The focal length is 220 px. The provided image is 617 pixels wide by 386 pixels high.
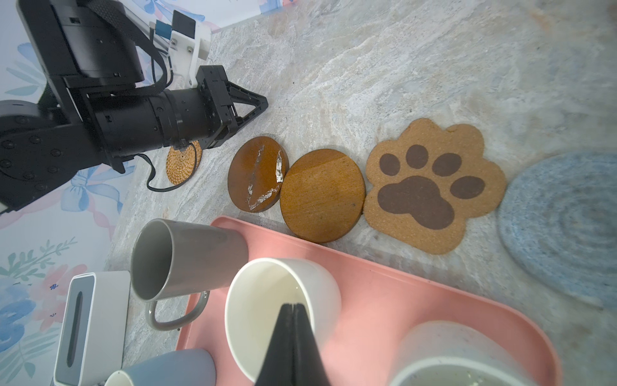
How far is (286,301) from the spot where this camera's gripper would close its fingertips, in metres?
0.16

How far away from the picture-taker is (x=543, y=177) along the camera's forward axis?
174 millimetres

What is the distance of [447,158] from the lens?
0.21 meters

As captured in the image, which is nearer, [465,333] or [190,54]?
[465,333]

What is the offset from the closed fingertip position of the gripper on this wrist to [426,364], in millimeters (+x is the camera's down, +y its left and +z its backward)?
(36, -73, -22)

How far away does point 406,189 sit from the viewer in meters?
0.22

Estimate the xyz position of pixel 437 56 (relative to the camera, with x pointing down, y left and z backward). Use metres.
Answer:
(-0.140, -0.160, -0.238)

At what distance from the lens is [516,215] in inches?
6.95

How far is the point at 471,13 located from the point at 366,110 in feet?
0.44

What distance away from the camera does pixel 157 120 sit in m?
0.23

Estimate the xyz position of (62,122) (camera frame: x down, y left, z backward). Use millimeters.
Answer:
(-61, 211, -198)

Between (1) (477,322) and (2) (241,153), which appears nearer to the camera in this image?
(1) (477,322)

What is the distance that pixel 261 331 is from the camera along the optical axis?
0.639 ft

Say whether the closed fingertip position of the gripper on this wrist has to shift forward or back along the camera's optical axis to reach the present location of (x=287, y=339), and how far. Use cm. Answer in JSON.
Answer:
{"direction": "back", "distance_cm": 2.3}

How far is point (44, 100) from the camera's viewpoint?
0.641 ft

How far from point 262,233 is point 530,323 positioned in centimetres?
26.1

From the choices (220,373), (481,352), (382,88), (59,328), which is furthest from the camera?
(59,328)

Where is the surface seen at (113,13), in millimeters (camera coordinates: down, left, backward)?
(-140, 149, -181)

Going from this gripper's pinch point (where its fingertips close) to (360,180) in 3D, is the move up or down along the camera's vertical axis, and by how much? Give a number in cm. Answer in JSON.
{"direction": "up", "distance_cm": 6.3}

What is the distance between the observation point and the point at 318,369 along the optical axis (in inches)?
2.39

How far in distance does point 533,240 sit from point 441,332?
106 mm

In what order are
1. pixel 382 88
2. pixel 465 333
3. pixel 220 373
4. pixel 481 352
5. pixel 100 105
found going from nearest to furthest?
1. pixel 481 352
2. pixel 465 333
3. pixel 100 105
4. pixel 382 88
5. pixel 220 373

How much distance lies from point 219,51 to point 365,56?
12.78 inches

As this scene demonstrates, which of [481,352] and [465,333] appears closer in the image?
[481,352]

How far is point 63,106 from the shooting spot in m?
0.18

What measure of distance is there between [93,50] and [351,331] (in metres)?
0.34

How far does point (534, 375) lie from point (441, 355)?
11.1 cm
